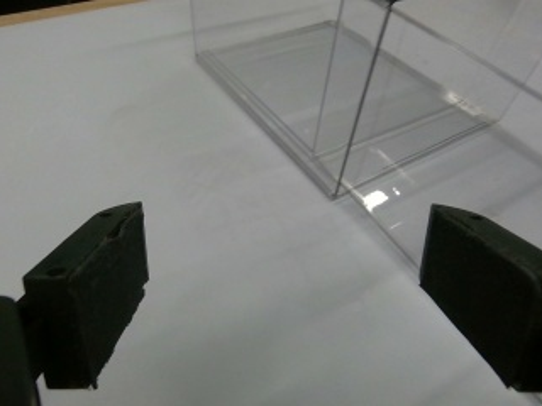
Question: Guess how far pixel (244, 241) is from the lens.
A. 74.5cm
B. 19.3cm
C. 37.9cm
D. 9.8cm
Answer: B

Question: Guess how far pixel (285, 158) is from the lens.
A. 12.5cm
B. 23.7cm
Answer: B

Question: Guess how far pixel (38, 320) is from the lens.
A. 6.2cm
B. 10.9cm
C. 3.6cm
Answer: A

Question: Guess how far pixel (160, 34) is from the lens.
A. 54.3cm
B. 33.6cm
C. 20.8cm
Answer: B

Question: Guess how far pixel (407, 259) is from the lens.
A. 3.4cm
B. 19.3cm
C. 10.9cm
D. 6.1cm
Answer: B

